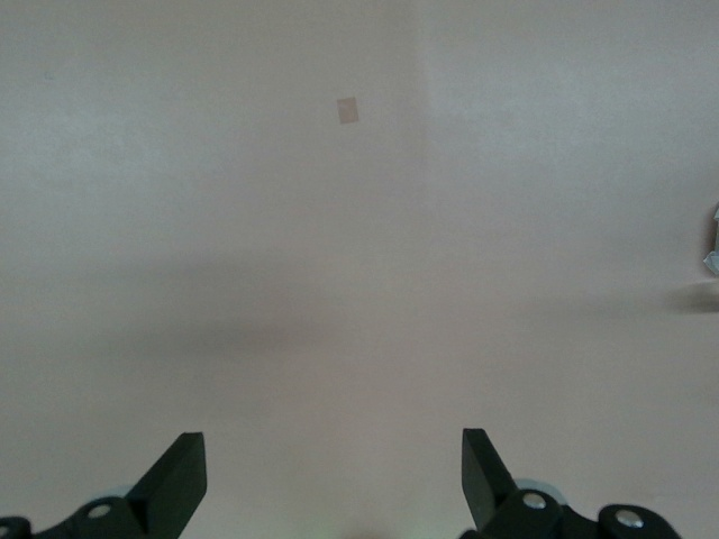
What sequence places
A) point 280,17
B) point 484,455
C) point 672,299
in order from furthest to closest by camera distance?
point 672,299 > point 280,17 > point 484,455

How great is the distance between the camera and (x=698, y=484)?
65.0cm

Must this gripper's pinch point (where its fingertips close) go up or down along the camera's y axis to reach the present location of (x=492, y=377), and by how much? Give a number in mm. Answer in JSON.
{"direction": "down", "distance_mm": 84}

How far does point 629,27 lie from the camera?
1.698 feet

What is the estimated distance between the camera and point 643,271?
1.907 ft

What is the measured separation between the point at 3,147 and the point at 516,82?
0.651 metres

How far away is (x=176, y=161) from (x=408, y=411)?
46.3cm

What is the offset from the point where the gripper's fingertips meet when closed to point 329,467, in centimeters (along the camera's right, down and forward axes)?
(-3.9, 22.6, 48.3)

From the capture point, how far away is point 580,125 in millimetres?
542

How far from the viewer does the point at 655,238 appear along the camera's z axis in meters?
0.572

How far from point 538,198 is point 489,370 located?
24.4 centimetres

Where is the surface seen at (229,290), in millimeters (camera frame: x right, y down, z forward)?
(-181, 22, 590)

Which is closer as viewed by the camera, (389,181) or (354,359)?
(389,181)

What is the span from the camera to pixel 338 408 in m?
0.626

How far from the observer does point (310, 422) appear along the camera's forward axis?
0.631 m

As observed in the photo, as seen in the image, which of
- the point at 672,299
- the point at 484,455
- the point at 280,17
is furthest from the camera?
the point at 672,299

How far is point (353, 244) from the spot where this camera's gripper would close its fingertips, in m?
0.423

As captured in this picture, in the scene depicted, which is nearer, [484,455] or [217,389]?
[484,455]

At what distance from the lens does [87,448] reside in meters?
0.642

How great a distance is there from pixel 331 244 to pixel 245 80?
0.229 m

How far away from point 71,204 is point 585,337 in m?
0.716

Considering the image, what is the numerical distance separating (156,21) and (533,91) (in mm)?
465

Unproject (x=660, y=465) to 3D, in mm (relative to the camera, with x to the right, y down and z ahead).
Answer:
(443, 285, 643)

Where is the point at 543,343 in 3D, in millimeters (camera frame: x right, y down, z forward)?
(250, 96, 603)

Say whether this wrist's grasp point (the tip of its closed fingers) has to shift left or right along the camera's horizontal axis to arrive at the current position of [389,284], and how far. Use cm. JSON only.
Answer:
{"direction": "right", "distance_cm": 4.6}

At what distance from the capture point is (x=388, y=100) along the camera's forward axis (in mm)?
537

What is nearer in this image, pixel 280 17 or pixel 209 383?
pixel 280 17
